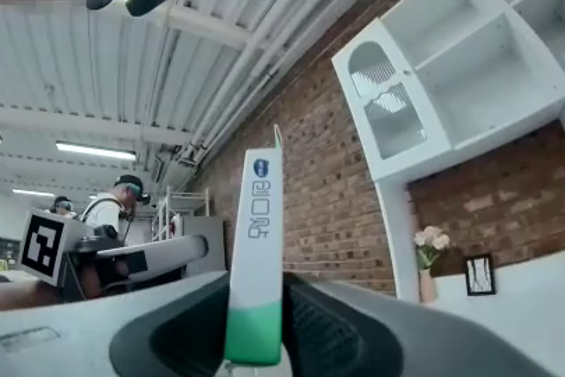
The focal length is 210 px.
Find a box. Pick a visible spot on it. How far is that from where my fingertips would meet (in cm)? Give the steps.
Where the fingertips would meet: pixel (247, 268), depth ≈ 10.7 cm
Box: pixel (257, 257), depth ≈ 10.0 cm
Ahead = object depth - fingertip depth = 10.0 - 10.7 = -0.7 cm
Right of the fingertips ≈ 0.5 cm
Down from the fingertips ≈ -0.9 cm
Distance = sqrt(ahead^2 + right^2 + down^2) = sqrt((-0.7)^2 + 0.5^2 + (-0.9)^2) = 1.2 cm
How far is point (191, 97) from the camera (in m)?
2.556
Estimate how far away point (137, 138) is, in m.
2.873
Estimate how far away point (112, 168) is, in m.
3.969
